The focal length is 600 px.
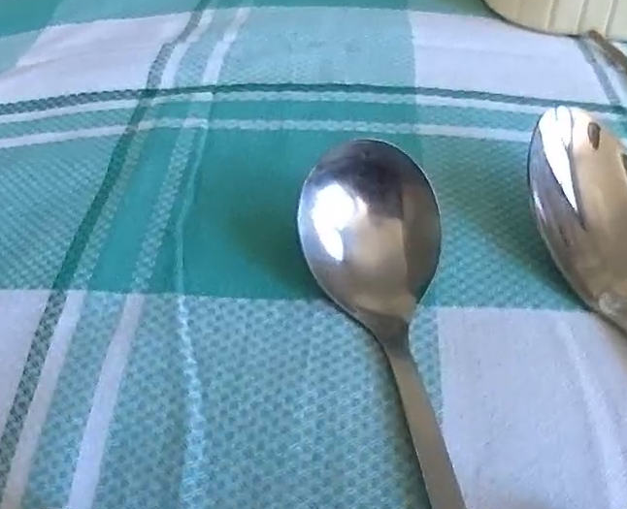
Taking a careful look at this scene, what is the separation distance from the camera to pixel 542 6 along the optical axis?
243mm

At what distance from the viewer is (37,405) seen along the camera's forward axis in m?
0.13

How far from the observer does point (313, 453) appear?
0.12m

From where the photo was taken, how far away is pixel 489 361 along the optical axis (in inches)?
5.28

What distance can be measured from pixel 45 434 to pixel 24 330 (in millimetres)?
33

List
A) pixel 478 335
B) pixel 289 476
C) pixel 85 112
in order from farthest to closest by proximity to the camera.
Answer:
pixel 85 112 > pixel 478 335 > pixel 289 476

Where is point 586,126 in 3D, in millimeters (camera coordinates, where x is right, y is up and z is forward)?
(77, 39, 157)

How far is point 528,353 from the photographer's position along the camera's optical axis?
135 millimetres

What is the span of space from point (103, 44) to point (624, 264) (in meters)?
0.23

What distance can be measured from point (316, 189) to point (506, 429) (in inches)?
2.81

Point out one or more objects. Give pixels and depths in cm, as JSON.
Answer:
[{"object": "round-bowled spoon", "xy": [412, 391], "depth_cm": 12.8}, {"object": "pointed spoon", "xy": [624, 249], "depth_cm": 14.2}]

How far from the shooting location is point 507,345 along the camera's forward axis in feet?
0.45

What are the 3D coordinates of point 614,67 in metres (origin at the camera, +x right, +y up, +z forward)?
(0.130, 0.087, 0.233)

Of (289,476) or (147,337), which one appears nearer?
(289,476)

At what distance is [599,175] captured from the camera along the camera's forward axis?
0.490 ft

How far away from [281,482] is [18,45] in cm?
25.6

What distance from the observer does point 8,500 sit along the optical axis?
0.365ft

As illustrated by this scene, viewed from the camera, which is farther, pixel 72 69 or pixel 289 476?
pixel 72 69
